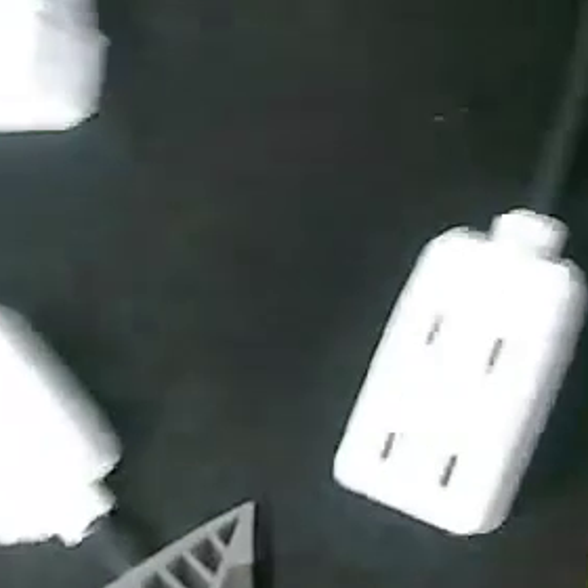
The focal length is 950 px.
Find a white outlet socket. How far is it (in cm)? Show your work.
Location: (469, 376)
Opposite edges: (408, 513), (534, 213)
Size in pixels = √((534 − 408)² + (513 − 213)²) = 325 px
Actual size ≈ 5.3 cm
Depth = focal length × actual size ÷ size in pixels = 950 × 5.3 ÷ 325 = 15.5 cm
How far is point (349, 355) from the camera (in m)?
0.20
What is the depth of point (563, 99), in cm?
18.8
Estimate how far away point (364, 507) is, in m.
0.20
